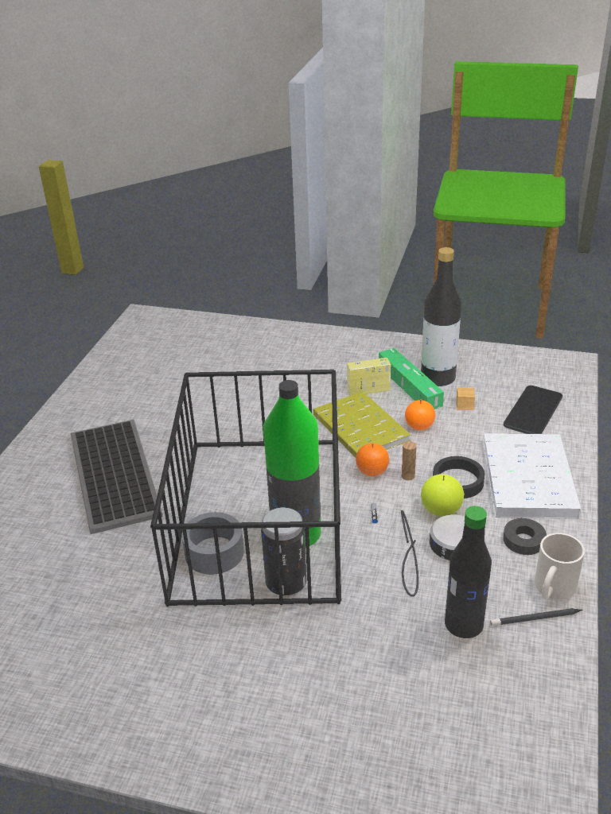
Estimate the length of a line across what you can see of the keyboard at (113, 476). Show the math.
Physical size ≈ 12.8 cm
Endpoints: (80, 483), (148, 469)
Size in pixels = √((148 − 80)² + (483 − 469)²) = 69 px
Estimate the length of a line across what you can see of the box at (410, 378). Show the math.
Physical size ≈ 5.1 cm
Endpoints: (402, 388), (418, 370)
Size in pixels = √((418 − 402)² + (388 − 370)²) = 24 px
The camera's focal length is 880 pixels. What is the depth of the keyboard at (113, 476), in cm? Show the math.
Depth = focal length × physical size ÷ size in pixels = 880 × 12.8 ÷ 69 = 163.2 cm
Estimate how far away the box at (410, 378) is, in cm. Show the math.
Depth = focal length × physical size ÷ size in pixels = 880 × 5.1 ÷ 24 = 187.0 cm
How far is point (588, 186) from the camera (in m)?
3.568
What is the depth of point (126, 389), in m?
1.924
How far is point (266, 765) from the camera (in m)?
1.183
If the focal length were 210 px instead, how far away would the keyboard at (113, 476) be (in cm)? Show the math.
Depth = focal length × physical size ÷ size in pixels = 210 × 12.8 ÷ 69 = 39.0 cm
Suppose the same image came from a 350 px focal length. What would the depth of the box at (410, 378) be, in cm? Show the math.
Depth = focal length × physical size ÷ size in pixels = 350 × 5.1 ÷ 24 = 74.4 cm
